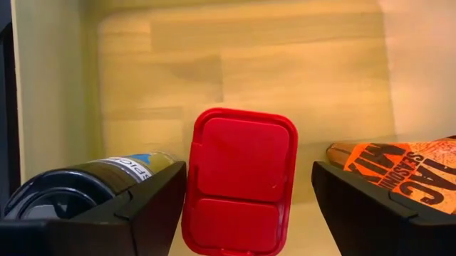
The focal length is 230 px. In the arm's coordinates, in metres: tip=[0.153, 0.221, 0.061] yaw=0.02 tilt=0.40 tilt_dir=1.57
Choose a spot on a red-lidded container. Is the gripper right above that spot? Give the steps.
Red-lidded container: at (241, 180)
Going straight down, the gripper lands at: (251, 170)
Offset right in the image ≈ -0.005 m
Offset up in the image ≈ -0.004 m
Image right, in the arm's axes = (cos(yaw), sin(yaw)) = (cos(0.02), sin(0.02)) = (1.000, 0.020)
Image up, in the arm's axes = (-sin(yaw), cos(yaw)) = (-0.020, 1.000)
Move = offset right × image right + offset up × image up = -0.005 × (1.000, 0.020) + (-0.004) × (-0.020, 1.000) = (-0.005, -0.004) m
New position = tip + move = (0.153, 0.221) + (-0.005, -0.004) = (0.148, 0.217) m
Length of the move = √((-0.005)² + (-0.004)²) = 0.006 m
Lined up (within 0.02 m)? 0.006 < 0.02, so yes
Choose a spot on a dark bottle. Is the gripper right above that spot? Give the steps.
Dark bottle: at (86, 177)
Going straight down, the gripper lands at: (251, 170)
Offset right in the image ≈ -0.061 m
Offset up in the image ≈ 0.001 m
Image right, in the arm's axes = (cos(yaw), sin(yaw)) = (cos(0.02), sin(0.02)) = (1.000, 0.020)
Image up, in the arm's axes = (-sin(yaw), cos(yaw)) = (-0.020, 1.000)
Move = offset right × image right + offset up × image up = -0.061 × (1.000, 0.020) + 0.001 × (-0.020, 1.000) = (-0.061, 0.000) m
New position = tip + move = (0.153, 0.221) + (-0.061, 0.000) = (0.092, 0.221) m
Length of the move = √((-0.061)² + 0.000²) = 0.061 m
Lined up (within 0.02 m)? 0.061 ≥ 0.02, so no
